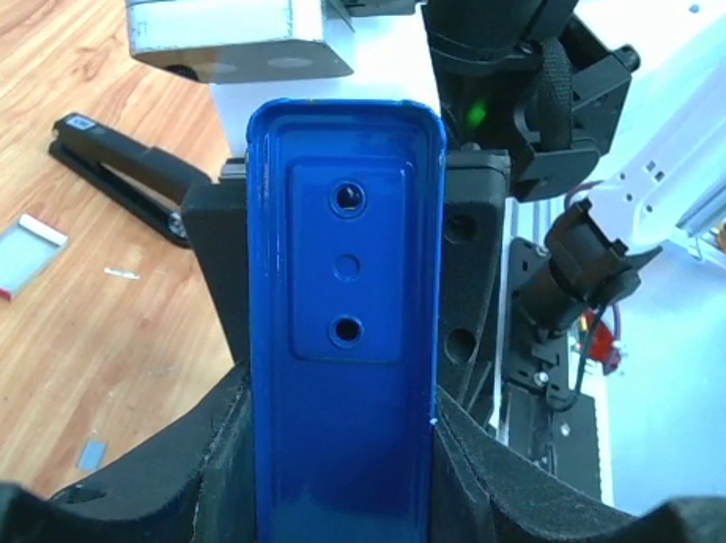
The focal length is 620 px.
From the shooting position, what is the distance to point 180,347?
46.2 cm

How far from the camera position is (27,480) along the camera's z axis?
0.364 metres

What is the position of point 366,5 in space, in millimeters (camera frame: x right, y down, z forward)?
(1, -56, 133)

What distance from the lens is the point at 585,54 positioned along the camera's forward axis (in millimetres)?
275

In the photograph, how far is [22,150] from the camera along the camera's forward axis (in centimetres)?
51.5

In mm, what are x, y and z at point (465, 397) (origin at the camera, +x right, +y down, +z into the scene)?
(32, 39, 189)

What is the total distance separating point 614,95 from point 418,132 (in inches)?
7.54

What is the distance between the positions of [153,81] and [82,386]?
351 millimetres

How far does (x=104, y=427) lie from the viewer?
402mm

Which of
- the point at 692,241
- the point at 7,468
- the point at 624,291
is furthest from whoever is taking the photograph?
the point at 692,241

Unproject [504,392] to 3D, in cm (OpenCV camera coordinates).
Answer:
(13.1, 11.2, 56.5)

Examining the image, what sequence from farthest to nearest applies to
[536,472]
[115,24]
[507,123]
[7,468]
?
[115,24] > [7,468] > [507,123] > [536,472]

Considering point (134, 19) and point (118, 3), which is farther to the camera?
point (118, 3)

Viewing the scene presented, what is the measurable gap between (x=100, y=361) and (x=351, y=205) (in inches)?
14.91

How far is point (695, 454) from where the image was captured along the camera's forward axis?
24.07 inches

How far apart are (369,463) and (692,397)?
666mm

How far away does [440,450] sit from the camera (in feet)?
0.345

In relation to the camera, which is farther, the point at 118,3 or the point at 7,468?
the point at 118,3

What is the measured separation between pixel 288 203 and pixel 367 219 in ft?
0.046

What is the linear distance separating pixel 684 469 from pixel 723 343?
0.761 ft

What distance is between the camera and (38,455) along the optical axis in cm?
37.5

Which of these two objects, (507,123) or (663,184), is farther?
(663,184)

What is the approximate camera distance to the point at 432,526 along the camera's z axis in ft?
0.370
